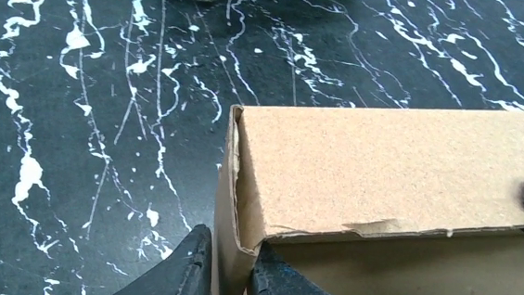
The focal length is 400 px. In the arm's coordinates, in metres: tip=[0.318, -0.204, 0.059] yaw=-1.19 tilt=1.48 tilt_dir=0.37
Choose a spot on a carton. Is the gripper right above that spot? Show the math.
Carton: at (375, 190)
Going straight down, the gripper lands at: (226, 237)
Error right in the image: about 0.035 m
Error up in the image: about -0.010 m (as if seen from straight overhead; perspective puts the point's pixel above the landing spot)
Image right, in the arm's axes = (cos(yaw), sin(yaw)) = (cos(-1.19), sin(-1.19)) = (0.372, -0.928)
Image up, in the arm's axes = (-sin(yaw), cos(yaw)) = (0.928, 0.372)
Move = error right * image right + error up * image up = 0.035 * (0.372, -0.928) + (-0.010) * (0.928, 0.372) = (0.004, -0.036) m
Goal = tip + move = (0.318, -0.204) + (0.004, -0.036) = (0.322, -0.240) m
Length of the move = sqrt(0.004^2 + (-0.036)^2) = 0.036 m
Lined up (within 0.02 m)? 0.036 >= 0.02, so no
